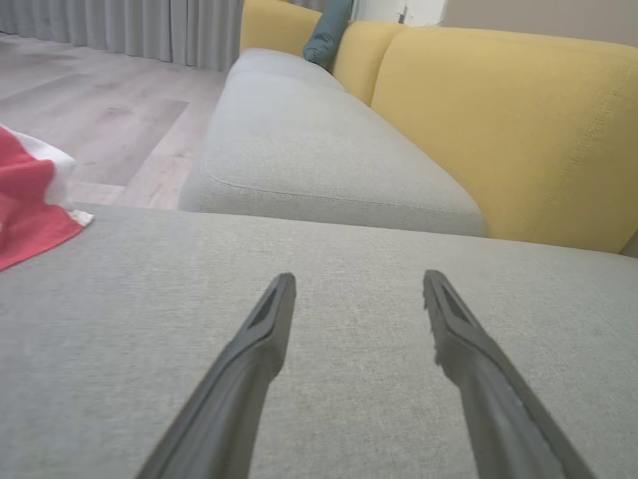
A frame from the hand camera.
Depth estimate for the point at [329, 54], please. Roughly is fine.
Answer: 213 cm
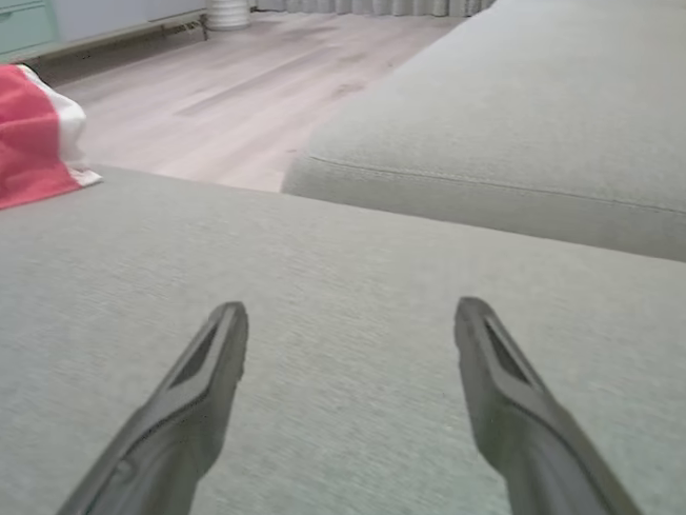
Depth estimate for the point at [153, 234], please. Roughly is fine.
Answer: 33 cm
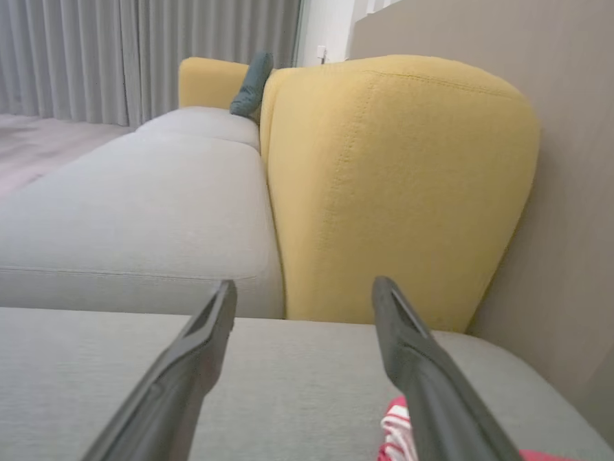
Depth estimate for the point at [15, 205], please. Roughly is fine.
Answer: 60 cm
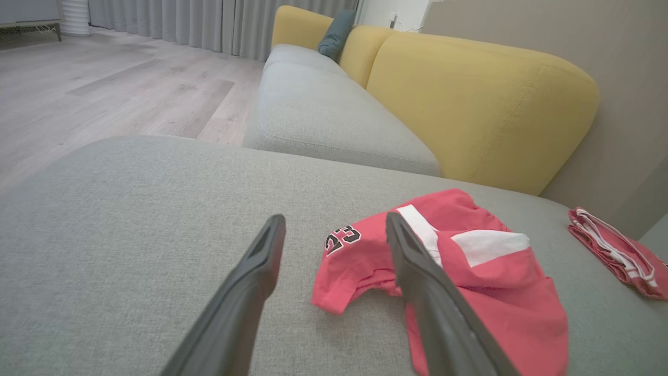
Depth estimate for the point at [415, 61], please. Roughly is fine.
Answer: 106 cm
